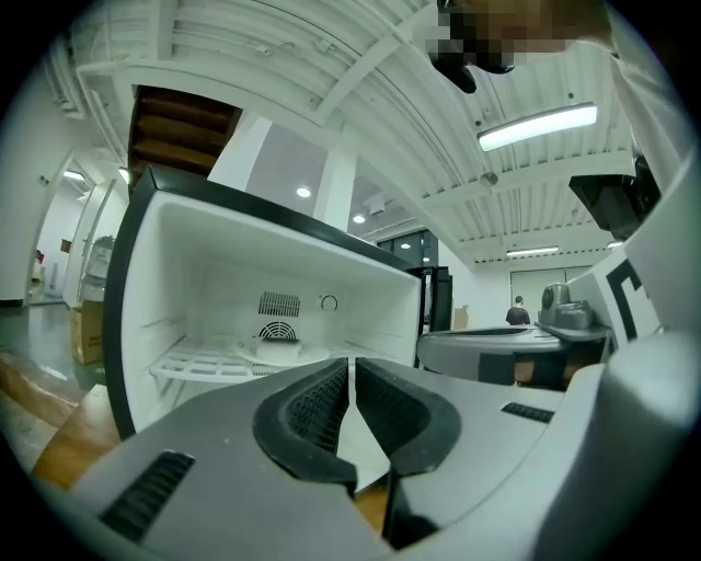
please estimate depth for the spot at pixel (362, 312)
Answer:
42.6 cm
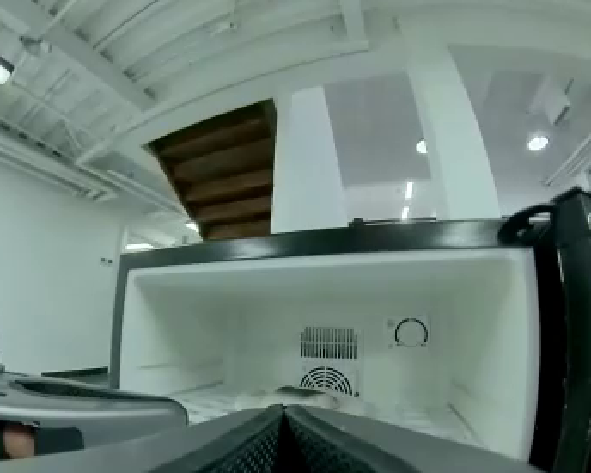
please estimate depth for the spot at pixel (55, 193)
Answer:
277.3 cm
